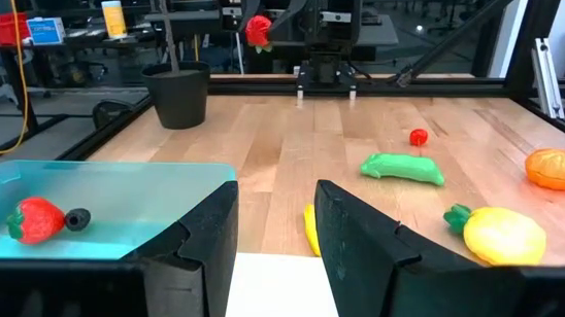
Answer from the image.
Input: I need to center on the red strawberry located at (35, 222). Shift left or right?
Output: It's left for the red strawberry located at (35, 222).
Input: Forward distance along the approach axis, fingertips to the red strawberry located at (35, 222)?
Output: Approximately 16.9 centimeters.
